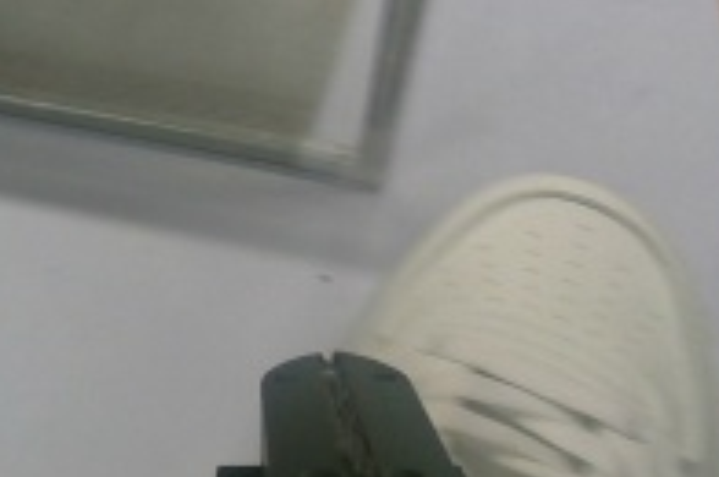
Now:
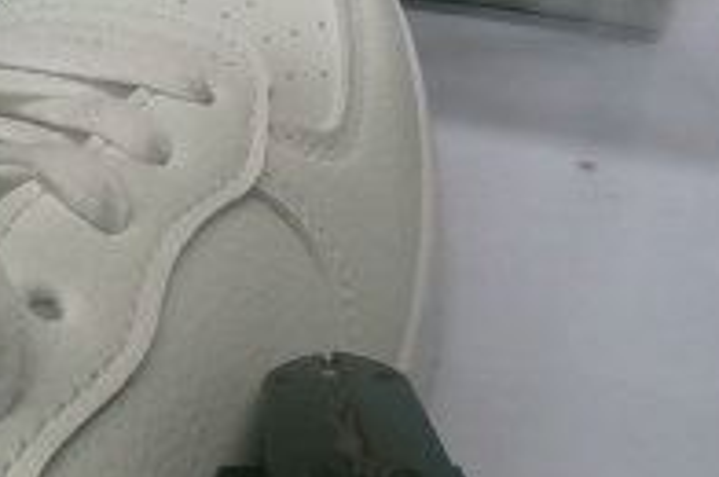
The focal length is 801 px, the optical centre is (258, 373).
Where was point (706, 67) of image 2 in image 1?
[408, 212]
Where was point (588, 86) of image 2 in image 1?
[330, 222]
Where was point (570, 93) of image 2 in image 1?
[317, 226]
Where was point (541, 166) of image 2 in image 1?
[293, 278]
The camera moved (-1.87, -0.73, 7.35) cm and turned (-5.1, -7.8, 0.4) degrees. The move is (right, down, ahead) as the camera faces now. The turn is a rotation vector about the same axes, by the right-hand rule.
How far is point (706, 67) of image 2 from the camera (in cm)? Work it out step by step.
Match in image 1: (408, 212)
Lens distortion: small
With the camera's turn undone = (408, 212) rotated by (5.1, 7.8, -0.4) degrees = (528, 127)
Disparity in x = 528 − 706 = -178 px
Pixels from centre = 528 − 258 = 270 px
Depth = (focal length × move right − pixels from centre × move ahead) / disparity = (801 × (-1.87) − 270 × 7.35) / (-178) = (-1497.87 − 1984.5) / (-178) = -3482.37 / (-178) = 19.6 cm
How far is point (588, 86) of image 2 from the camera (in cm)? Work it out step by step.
Match in image 1: (330, 222)
Lens distortion: small
With the camera's turn undone = (330, 222) rotated by (5.1, 7.8, -0.4) degrees = (443, 141)
Disparity in x = 443 − 588 = -145 px
Pixels from centre = 443 − 258 = 185 px
Depth = (focal length × move right − pixels from centre × move ahead) / disparity = (801 × (-1.87) − 185 × 7.35) / (-145) = (-1497.87 − 1359.75) / (-145) = -2857.62 / (-145) = 19.7 cm
